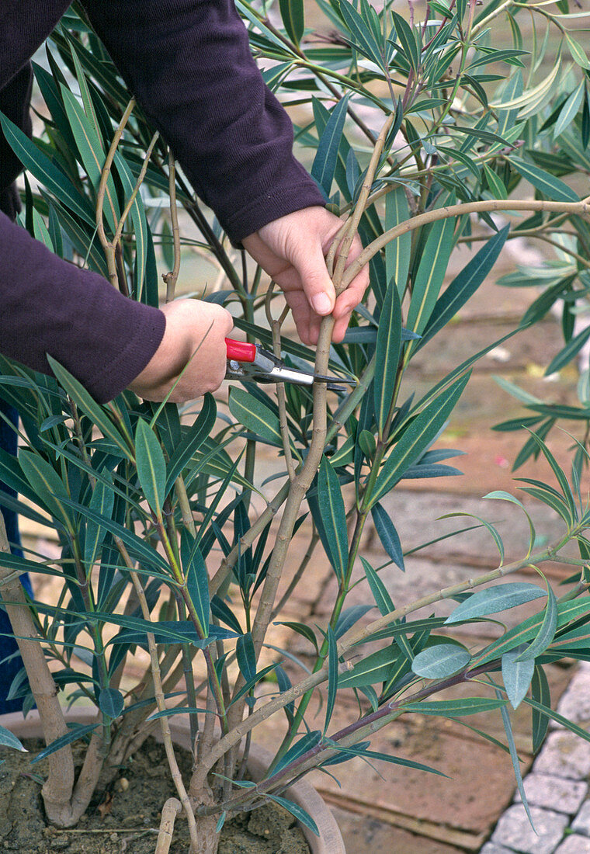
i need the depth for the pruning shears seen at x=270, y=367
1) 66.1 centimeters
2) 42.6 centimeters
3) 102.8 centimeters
3

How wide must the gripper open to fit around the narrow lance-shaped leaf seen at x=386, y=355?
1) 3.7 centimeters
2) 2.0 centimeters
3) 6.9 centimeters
2

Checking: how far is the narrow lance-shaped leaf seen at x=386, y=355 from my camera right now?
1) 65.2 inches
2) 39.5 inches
2

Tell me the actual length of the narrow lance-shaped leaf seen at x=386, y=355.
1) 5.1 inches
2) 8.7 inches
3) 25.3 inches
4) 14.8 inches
1

